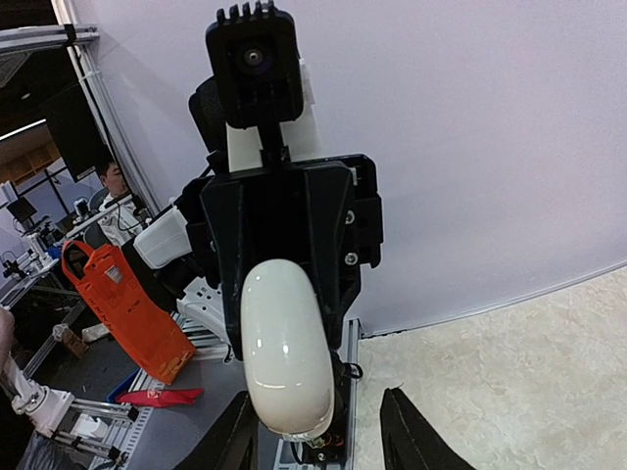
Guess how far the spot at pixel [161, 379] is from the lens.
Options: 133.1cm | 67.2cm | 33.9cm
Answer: 67.2cm
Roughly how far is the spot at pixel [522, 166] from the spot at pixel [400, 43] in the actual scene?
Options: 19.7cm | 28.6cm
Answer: 28.6cm
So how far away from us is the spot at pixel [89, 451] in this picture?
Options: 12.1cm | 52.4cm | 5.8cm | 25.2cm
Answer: 52.4cm
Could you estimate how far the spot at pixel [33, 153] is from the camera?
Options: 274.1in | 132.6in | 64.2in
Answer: 132.6in
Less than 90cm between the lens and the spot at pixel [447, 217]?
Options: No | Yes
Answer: Yes
